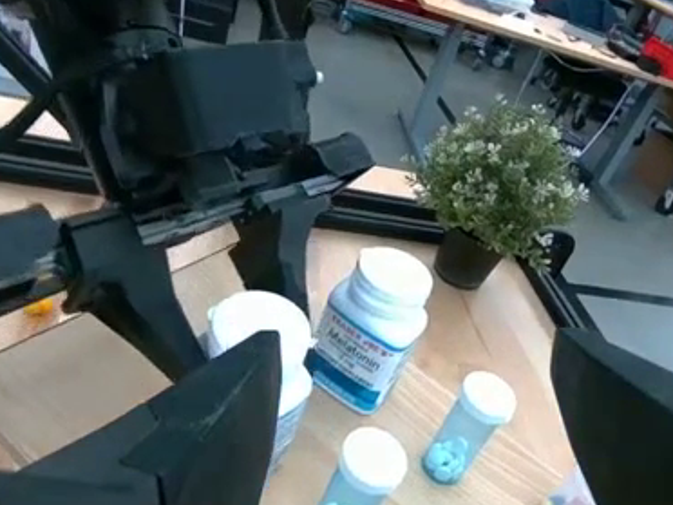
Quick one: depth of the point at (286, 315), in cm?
24.2
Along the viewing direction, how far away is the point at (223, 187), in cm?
23.5
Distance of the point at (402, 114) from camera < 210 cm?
no
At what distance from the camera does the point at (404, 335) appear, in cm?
28.9
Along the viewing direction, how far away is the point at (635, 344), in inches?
85.4
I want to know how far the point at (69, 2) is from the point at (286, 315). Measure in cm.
14.3
